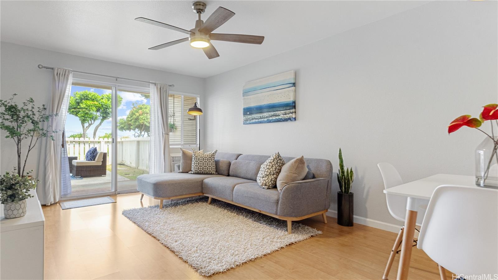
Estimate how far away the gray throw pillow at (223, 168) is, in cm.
452.3
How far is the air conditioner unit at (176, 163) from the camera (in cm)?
565.6
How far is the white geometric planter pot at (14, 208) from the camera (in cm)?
150.6
